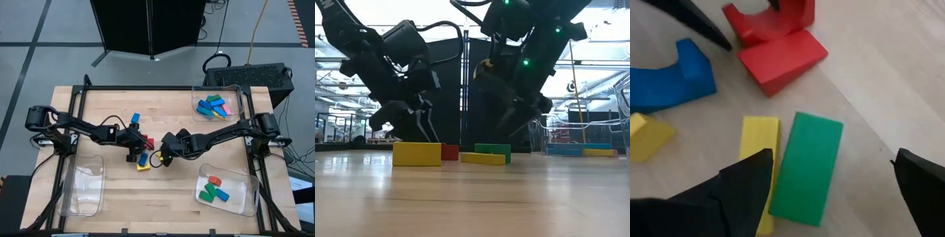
**Lateral offset, tool tip to the yellow block at (759, 137)?**
Left 1.9 inches

**Find the gripper displacement, left-right and up-down in the camera view, that aligns it with the yellow arch at (632, 137).**
Left 4.7 inches; up 0.1 inches

**From the wrist camera, does the green block at (804, 167) show up left or right of the gripper?**
Left

**how far ahead of the gripper tips is the green block at (804, 167) along its axis**
0.3 inches

